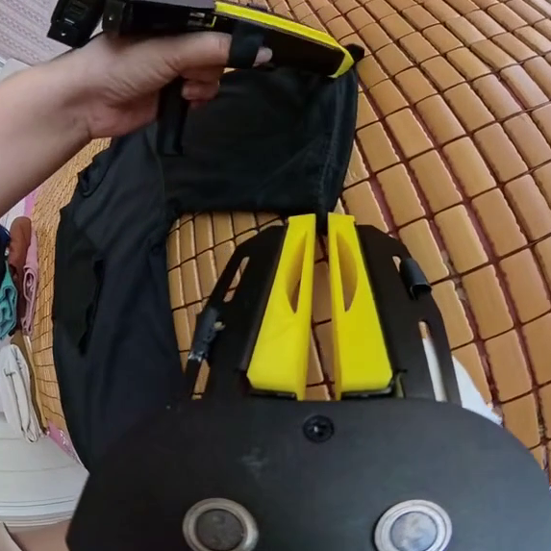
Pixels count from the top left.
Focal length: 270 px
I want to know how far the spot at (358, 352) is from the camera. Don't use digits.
sixty-eight millimetres
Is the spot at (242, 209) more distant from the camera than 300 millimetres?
no
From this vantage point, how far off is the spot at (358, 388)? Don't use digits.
sixty-two millimetres
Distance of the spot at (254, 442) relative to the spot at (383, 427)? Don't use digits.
twenty-five millimetres
